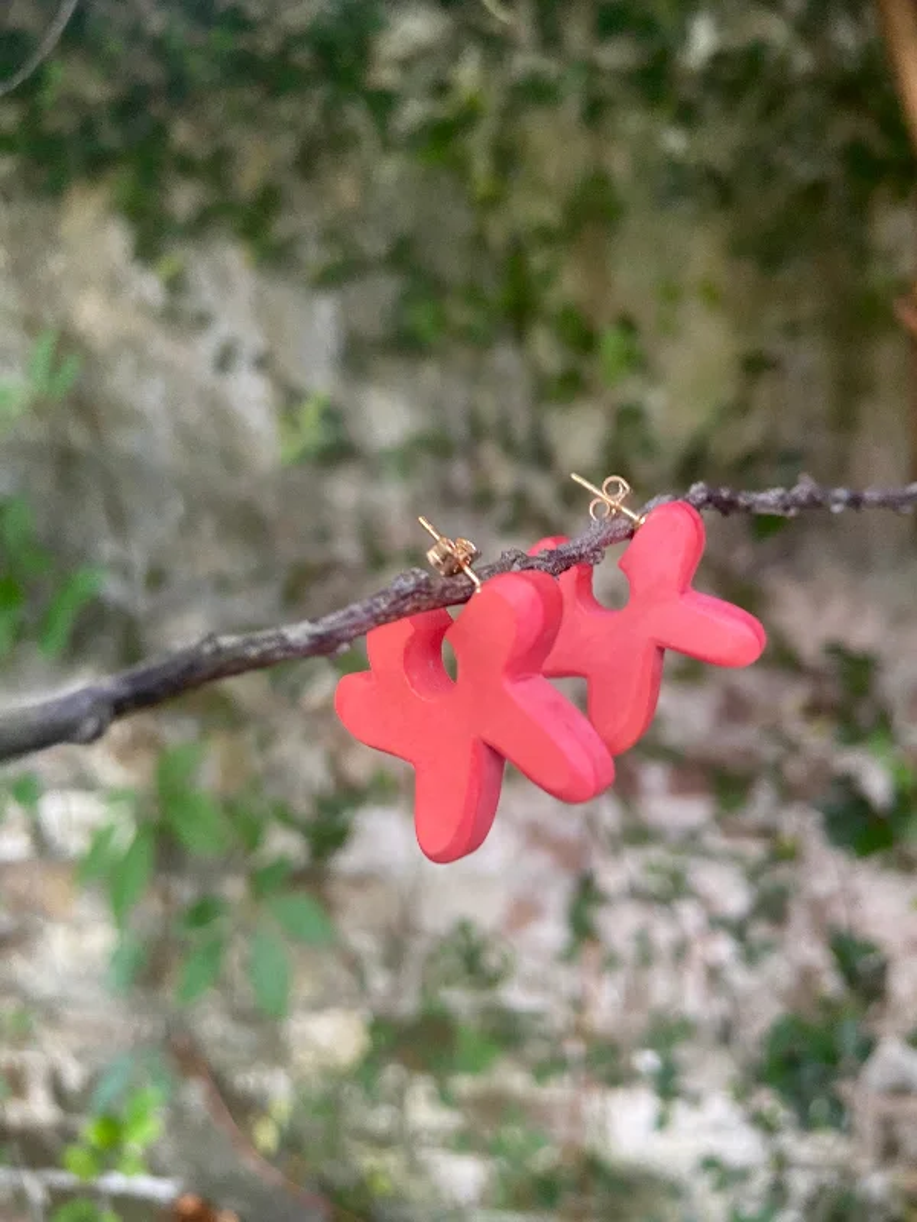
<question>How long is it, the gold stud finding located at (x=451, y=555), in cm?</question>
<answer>1.1</answer>
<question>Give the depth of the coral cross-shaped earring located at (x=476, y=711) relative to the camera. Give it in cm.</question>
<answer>12.9</answer>
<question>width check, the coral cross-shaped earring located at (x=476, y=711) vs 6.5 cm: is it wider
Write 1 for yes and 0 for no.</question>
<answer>0</answer>
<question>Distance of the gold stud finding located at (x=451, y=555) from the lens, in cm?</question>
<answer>13.3</answer>
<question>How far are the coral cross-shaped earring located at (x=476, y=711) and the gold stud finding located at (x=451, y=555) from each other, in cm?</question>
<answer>2.0</answer>
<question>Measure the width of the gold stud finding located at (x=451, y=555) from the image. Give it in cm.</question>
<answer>0.5</answer>
